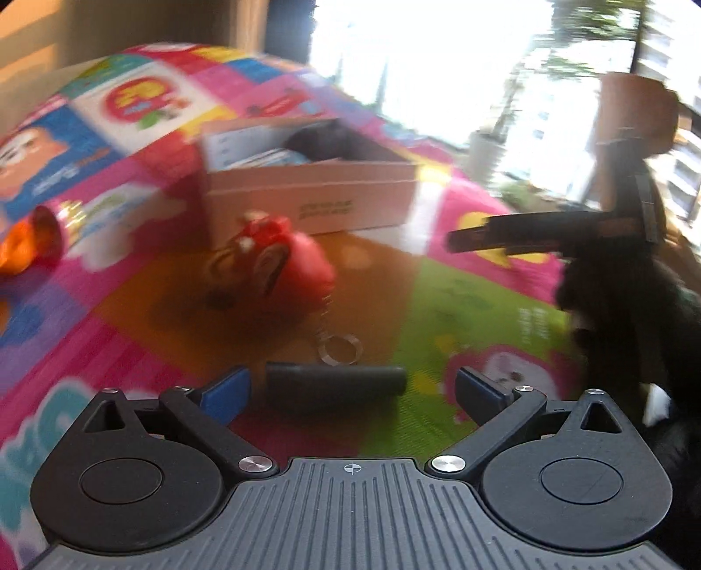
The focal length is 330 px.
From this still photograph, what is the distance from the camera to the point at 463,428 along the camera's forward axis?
0.534 feet

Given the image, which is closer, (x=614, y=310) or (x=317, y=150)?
(x=614, y=310)

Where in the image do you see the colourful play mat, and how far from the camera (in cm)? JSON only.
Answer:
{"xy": [482, 298], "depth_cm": 25.9}

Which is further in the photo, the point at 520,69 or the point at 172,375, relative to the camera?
the point at 520,69

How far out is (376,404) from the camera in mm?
170

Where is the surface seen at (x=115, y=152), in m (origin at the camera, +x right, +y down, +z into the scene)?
(-0.314, -0.182, 0.324)

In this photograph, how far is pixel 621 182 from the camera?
0.503ft

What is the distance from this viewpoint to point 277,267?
0.585 feet

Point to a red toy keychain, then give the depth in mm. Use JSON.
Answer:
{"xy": [281, 263], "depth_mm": 178}

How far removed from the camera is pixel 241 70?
0.504m

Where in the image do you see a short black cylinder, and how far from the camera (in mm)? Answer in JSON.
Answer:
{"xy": [335, 380], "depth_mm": 141}

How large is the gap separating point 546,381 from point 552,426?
0.143 metres

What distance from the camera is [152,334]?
0.176 metres

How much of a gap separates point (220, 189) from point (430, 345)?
0.186 m

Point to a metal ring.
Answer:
[340,349]

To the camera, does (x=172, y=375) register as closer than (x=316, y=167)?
Yes

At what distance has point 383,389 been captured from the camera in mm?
161

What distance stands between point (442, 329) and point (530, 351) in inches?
2.90

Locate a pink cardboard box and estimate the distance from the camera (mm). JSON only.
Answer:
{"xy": [316, 202], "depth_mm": 267}

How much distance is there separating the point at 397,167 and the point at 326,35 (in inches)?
147.02

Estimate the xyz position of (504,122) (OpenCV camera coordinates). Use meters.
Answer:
(0.899, -0.980, 1.594)

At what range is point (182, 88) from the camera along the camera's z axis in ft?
1.393
